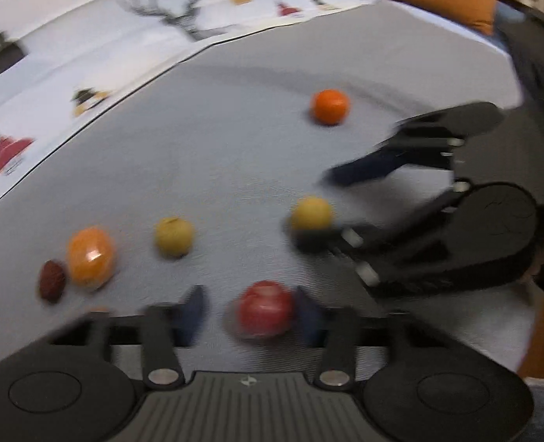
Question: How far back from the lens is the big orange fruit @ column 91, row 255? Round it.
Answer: The big orange fruit @ column 91, row 255 sits about 15 centimetres away.

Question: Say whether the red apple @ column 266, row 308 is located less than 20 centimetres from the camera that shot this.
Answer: Yep

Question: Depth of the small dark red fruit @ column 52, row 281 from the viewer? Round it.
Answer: Approximately 15 centimetres.

